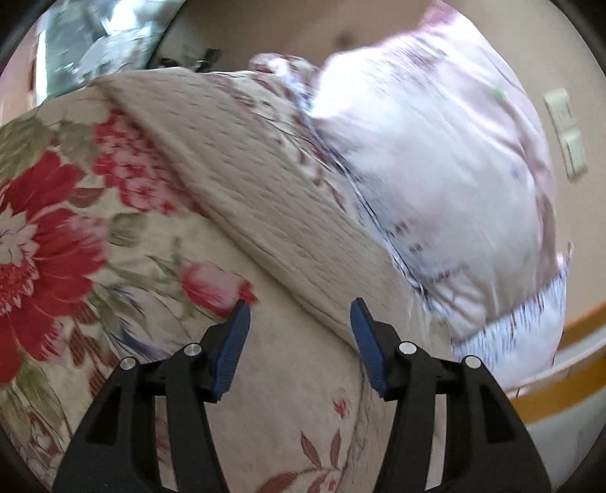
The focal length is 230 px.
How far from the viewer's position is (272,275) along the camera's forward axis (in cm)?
14.7

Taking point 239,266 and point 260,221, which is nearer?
point 239,266

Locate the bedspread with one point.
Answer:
(49, 228)

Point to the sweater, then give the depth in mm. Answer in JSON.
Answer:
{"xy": [265, 197], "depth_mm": 168}

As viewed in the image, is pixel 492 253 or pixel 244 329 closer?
pixel 244 329

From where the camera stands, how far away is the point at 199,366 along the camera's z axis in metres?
0.069

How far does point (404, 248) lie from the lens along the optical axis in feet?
0.989

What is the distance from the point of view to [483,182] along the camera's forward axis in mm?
213

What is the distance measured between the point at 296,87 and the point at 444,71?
208 millimetres

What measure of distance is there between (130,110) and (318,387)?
0.739 feet

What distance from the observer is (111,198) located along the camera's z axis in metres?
0.086

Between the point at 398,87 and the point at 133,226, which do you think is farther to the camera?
the point at 398,87

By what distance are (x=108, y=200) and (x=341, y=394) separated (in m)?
0.197

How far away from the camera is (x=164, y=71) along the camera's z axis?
127 millimetres

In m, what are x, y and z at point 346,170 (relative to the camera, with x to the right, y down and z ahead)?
(0.059, -0.103, 0.292)

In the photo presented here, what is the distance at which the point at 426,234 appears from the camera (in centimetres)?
26.7

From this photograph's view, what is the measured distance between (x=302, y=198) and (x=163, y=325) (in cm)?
15.0

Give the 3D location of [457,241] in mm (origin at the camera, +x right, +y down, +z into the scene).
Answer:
(203, -8, 255)

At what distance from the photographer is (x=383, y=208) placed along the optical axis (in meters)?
0.278
